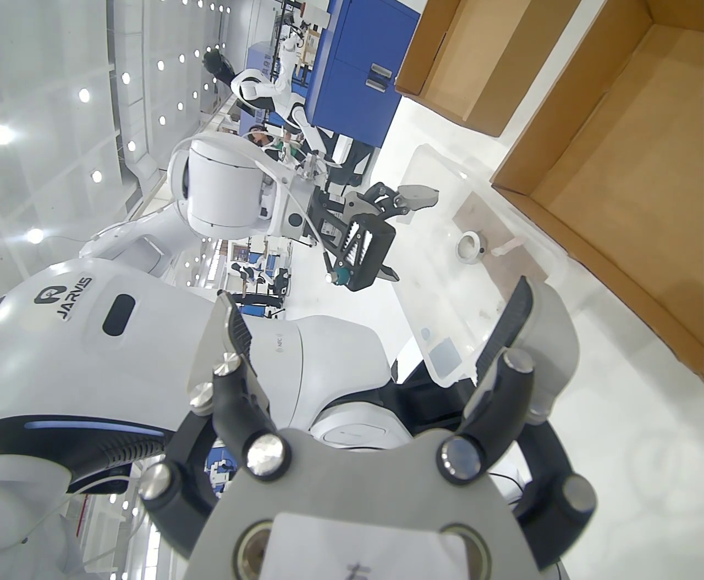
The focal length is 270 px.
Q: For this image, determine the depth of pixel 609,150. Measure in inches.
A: about 10.1 inches
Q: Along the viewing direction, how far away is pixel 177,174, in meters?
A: about 0.265 meters
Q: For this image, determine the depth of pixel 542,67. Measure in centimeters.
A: about 33.3 centimeters
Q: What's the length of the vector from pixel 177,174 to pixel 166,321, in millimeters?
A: about 224 millimeters
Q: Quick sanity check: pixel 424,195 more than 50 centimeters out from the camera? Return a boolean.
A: false
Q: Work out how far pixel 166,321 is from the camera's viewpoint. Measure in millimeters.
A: about 370 millimeters
